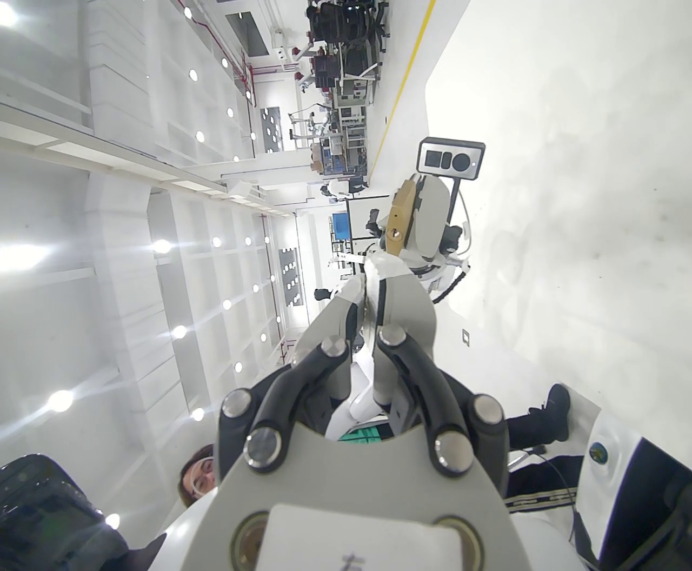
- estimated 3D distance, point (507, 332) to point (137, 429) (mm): 4289
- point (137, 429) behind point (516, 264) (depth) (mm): 2623
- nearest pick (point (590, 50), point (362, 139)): point (590, 50)
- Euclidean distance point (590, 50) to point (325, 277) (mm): 6222
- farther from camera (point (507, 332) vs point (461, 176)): point (507, 332)
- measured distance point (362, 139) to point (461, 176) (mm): 6176
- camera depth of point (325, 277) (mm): 6384
